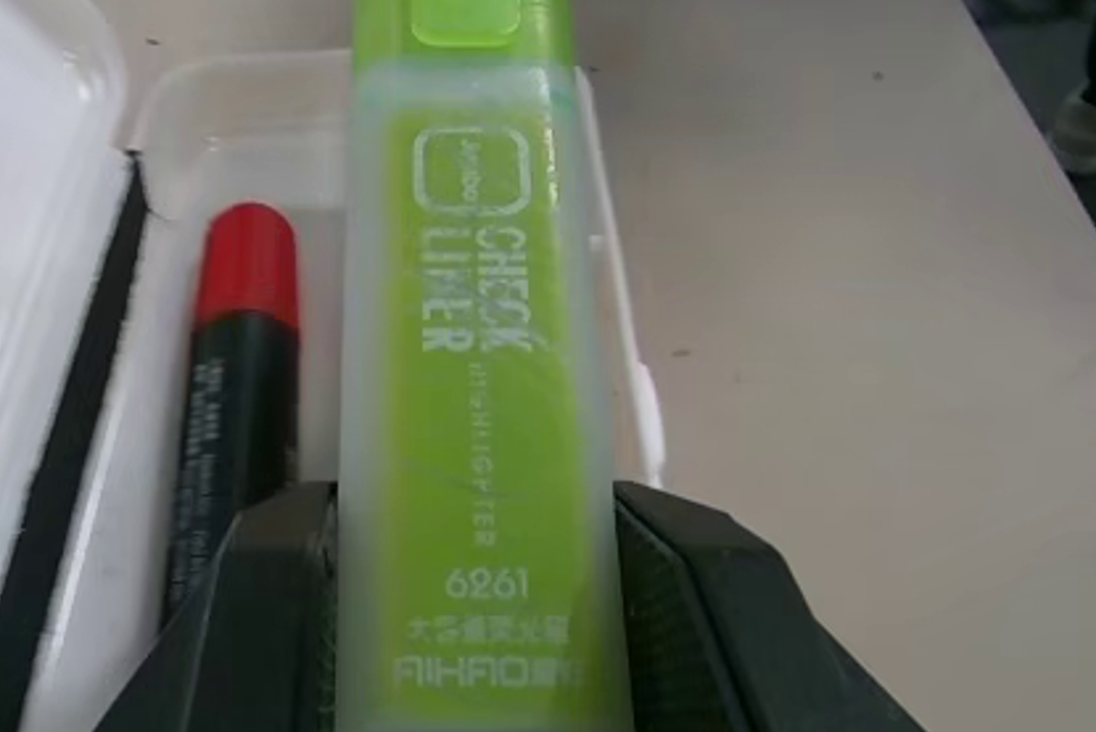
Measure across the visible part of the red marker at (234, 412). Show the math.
Actual size: about 1.6 cm
Edge pixels: (185, 407), (293, 419)
Size in the image = sqrt((293 - 185)^2 + (419 - 407)^2) = 109 px
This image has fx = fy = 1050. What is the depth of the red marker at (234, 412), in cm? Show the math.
Distance from the camera = focal length * actual size / size in the image = 1050 * 1.6 / 109 = 15.4 cm
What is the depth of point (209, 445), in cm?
14.6
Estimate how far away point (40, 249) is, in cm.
17.4
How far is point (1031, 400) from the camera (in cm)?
16.6
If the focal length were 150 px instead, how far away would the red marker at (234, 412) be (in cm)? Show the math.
Distance from the camera = focal length * actual size / size in the image = 150 * 1.6 / 109 = 2.2 cm
